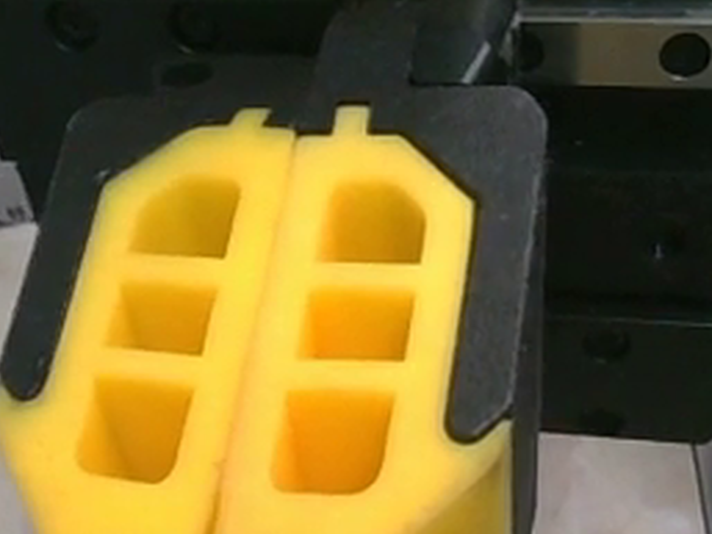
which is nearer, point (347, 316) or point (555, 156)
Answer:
Point (347, 316)
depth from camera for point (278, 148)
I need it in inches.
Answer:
~5 in
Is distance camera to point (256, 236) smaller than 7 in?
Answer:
Yes
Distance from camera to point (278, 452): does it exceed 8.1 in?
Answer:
No
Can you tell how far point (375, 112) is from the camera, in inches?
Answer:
~5 in
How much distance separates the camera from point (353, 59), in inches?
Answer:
~5 in
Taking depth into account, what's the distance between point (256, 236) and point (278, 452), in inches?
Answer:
~1 in
